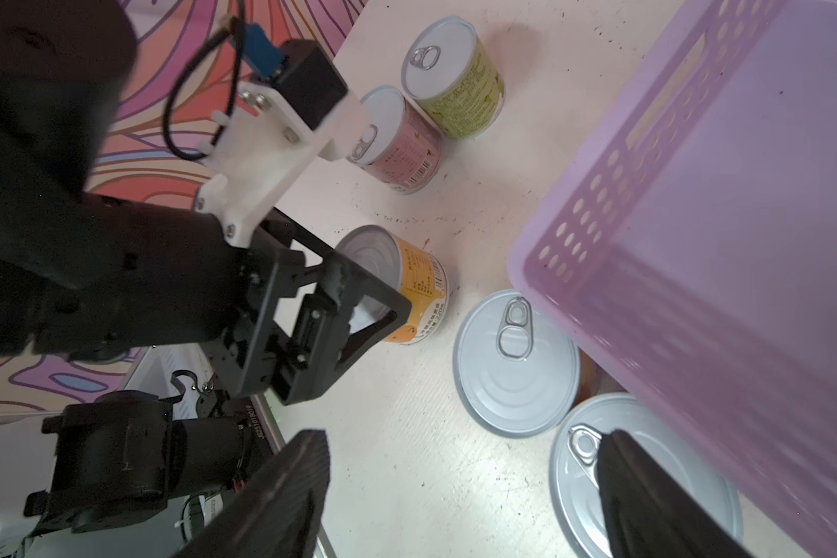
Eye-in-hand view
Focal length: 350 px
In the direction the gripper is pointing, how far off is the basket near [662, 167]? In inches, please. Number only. 7.1
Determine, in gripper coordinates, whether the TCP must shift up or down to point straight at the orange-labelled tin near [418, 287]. down
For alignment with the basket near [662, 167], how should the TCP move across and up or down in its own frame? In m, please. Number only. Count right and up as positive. (+0.132, +0.028)
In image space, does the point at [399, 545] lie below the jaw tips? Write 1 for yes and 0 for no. 1
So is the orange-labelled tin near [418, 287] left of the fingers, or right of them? left
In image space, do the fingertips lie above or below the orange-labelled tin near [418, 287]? below
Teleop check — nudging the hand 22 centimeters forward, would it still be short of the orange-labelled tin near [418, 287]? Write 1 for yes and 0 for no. 0
